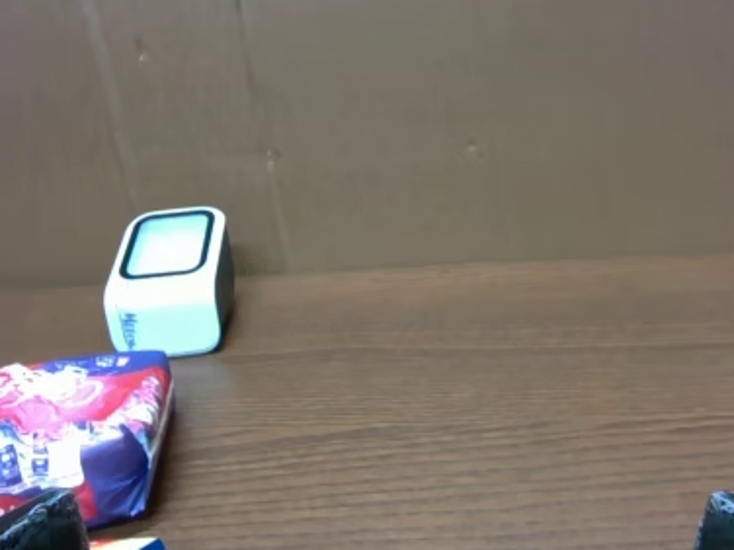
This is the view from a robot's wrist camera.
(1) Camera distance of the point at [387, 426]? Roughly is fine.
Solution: 0.41 m
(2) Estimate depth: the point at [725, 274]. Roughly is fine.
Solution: 0.55 m
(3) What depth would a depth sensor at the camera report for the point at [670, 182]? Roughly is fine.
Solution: 0.58 m
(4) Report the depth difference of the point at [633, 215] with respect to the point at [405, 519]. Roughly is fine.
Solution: 0.27 m
